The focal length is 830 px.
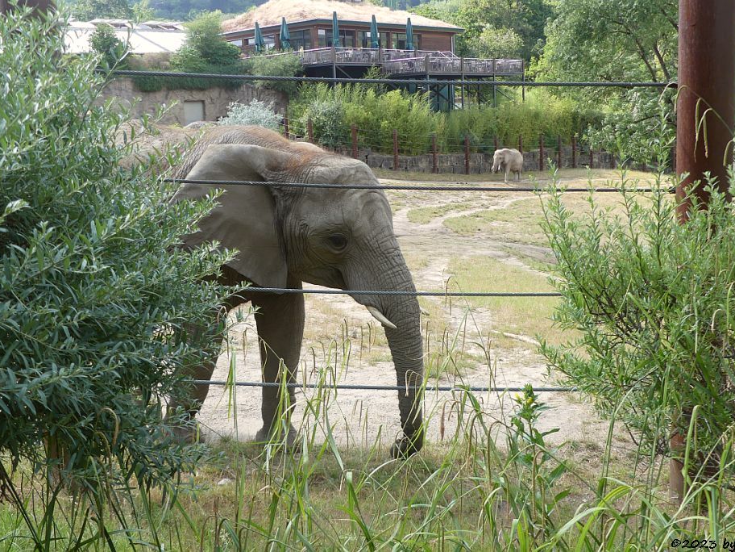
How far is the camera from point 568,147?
120ft

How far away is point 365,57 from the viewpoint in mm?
41347

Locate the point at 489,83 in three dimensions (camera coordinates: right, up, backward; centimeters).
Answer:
(42, 67, -289)

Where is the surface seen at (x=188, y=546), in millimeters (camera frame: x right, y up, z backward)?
(-579, -873, -2683)

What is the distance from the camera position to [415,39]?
50.1 meters

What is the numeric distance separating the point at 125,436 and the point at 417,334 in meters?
2.79

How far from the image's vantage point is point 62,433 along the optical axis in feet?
5.88

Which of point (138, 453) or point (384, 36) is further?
point (384, 36)

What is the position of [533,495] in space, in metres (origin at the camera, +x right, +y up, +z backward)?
(0.36, -0.47, -1.81)

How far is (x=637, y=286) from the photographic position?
2203 millimetres

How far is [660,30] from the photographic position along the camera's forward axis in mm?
20708

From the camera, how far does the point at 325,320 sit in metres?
9.56

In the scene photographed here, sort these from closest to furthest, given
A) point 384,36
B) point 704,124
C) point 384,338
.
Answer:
point 704,124
point 384,338
point 384,36

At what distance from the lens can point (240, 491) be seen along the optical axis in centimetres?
198

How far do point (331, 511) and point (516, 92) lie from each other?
149ft

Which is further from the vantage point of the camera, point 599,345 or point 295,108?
point 295,108

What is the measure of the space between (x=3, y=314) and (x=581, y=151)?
36469mm

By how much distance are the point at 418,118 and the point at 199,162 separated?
2455 centimetres

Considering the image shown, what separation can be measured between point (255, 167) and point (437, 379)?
2880 millimetres

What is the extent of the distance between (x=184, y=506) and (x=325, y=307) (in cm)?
683

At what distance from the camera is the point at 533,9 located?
231 ft

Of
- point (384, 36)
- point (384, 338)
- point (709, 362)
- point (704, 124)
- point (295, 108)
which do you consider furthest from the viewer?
point (384, 36)

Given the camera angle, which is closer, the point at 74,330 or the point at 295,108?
the point at 74,330
